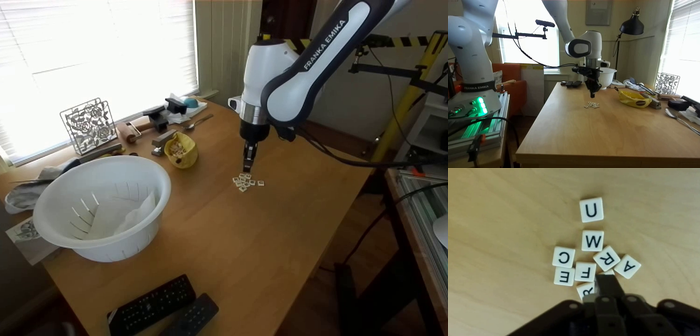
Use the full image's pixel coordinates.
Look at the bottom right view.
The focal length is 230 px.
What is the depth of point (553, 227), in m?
0.202
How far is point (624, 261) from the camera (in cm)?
21.2
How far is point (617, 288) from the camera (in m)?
0.143
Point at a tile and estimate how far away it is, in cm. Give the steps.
Location: (628, 266)
Endpoints: (621, 274), (634, 258)
Span in pixels = √((634 - 621)² + (274 - 258)²) = 21 px
True span ≈ 1.9 cm
Distance = focal length × true span / span in pixels = 230 × 1.9 / 21 = 20.8 cm
